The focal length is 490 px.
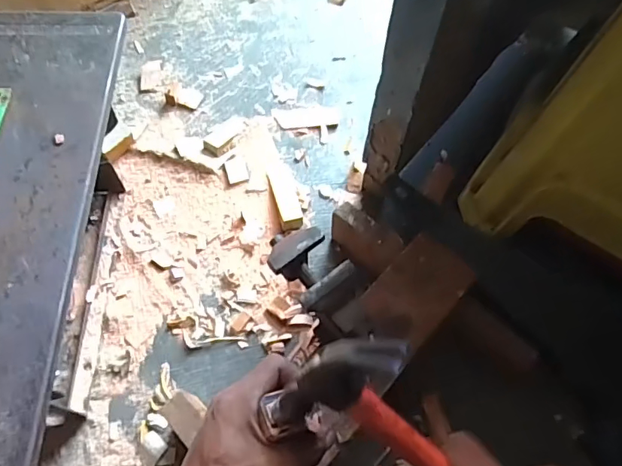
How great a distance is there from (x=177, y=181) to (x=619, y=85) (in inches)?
21.42

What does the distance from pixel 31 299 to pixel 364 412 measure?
0.277m

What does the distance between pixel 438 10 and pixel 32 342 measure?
435mm

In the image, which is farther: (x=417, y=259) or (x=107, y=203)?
(x=107, y=203)

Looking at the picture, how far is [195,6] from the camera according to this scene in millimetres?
860

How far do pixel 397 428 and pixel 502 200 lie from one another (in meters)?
0.398

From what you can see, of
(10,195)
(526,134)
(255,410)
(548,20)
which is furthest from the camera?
(548,20)

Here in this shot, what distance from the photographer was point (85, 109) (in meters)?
0.469

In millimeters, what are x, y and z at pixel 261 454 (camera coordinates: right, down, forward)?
(-35, 155, 348)

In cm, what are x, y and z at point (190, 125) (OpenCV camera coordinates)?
(-18.8, -16.8, 74.3)

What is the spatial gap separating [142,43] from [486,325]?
2.283ft

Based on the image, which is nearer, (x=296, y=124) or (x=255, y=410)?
(x=255, y=410)

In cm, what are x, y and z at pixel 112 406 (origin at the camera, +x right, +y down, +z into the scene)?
(-23.6, 20.5, 57.8)

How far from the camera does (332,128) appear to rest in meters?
0.749

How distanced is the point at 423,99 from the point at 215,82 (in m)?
0.393

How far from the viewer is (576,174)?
51.1cm

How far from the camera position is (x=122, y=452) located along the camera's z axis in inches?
21.96

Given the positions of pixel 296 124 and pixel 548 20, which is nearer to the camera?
pixel 296 124

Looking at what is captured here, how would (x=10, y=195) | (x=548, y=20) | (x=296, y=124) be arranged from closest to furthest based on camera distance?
(x=10, y=195) < (x=296, y=124) < (x=548, y=20)

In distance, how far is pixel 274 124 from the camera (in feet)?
2.463

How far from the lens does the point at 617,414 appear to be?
55.0cm

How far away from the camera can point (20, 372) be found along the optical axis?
359 millimetres

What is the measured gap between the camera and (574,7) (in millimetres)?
780
